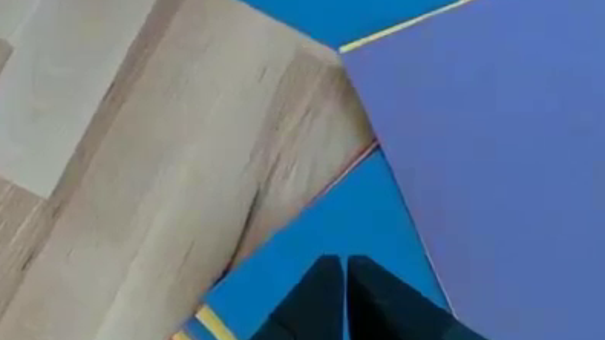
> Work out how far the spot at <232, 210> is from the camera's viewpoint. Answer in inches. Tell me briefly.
The camera sees the spot at <232, 210> at a depth of 8.6 in.
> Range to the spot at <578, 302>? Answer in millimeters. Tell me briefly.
Seen from the camera, the spot at <578, 302> lies at a depth of 226 mm.
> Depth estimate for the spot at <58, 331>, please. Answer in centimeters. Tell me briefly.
The distance from the camera to the spot at <58, 331> is 20.5 cm.
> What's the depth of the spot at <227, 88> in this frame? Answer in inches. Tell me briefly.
The spot at <227, 88> lies at roughly 8.9 in from the camera.
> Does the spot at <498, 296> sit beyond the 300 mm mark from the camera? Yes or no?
no
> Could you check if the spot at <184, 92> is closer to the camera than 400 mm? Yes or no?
yes
